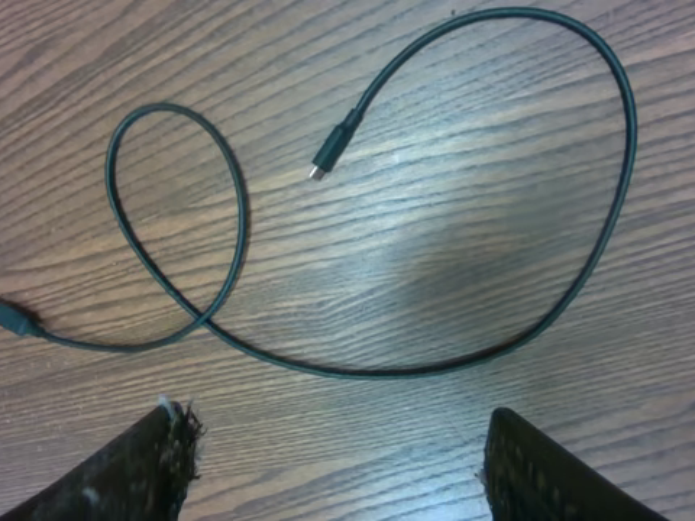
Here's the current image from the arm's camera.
The range from the camera to the spot at pixel (433, 366) is 0.251 m.
The actual distance between the spot at pixel (284, 471) and the spot at pixel (267, 148) is close to 0.187 m.
The distance from the camera to the spot at pixel (62, 135) is 0.280 m.
From the lens, the spot at pixel (278, 157) is about 0.255 m away.
The spot at pixel (104, 188) sits 0.279 m from the camera.
The z-distance from the camera to the spot at pixel (332, 352) is 0.262 m.
A straight line from the spot at pixel (104, 188) to the spot at pixel (278, 157) would be 0.111 m long.
Seen from the camera, the spot at pixel (284, 471) lies at a depth of 0.277 m.
